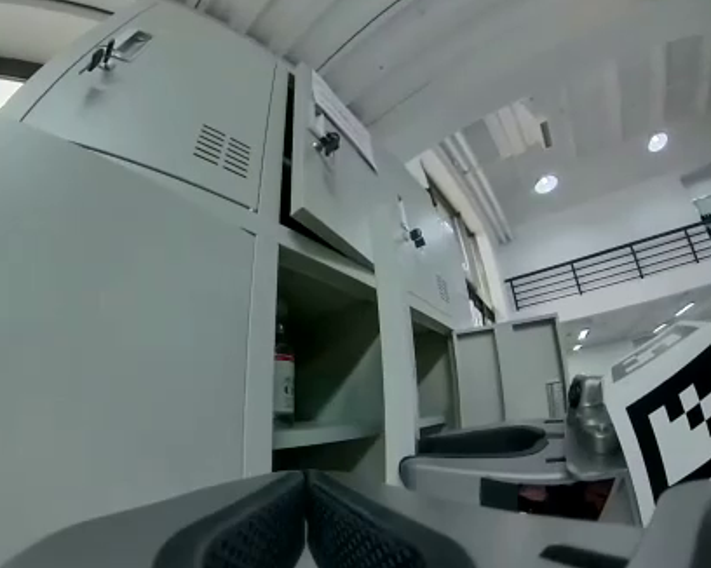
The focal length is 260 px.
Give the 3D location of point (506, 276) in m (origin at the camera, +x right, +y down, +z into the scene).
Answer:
(3.671, -0.294, 6.329)

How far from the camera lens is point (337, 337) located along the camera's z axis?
550 mm

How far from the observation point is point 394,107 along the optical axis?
5.605 ft

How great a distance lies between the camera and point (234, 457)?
16.8cm

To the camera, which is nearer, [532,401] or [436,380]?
[532,401]

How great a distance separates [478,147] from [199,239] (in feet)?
18.841

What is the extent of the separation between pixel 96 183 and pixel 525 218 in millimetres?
7692

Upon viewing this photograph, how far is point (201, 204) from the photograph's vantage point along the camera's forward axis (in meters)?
0.233

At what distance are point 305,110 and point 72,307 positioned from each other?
1.388 ft

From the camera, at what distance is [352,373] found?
0.498 meters

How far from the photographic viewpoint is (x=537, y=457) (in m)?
0.122

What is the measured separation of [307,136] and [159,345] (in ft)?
1.116

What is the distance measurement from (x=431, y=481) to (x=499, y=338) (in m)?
0.563

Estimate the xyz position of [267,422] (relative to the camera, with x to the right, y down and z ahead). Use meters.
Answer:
(-0.077, 0.124, 0.206)

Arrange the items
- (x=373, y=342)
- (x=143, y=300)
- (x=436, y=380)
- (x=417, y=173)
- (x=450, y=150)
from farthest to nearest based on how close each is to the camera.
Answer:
(x=450, y=150), (x=417, y=173), (x=436, y=380), (x=373, y=342), (x=143, y=300)

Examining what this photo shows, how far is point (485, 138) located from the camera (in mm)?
4591

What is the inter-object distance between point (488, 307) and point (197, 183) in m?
5.579

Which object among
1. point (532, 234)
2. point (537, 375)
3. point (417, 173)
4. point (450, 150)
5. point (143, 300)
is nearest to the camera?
point (143, 300)

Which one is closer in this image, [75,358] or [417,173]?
[75,358]

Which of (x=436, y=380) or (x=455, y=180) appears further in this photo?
(x=455, y=180)

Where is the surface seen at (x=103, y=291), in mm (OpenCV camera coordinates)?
(-161, -3, 126)

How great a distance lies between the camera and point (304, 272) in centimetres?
34.3

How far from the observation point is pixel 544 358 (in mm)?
556
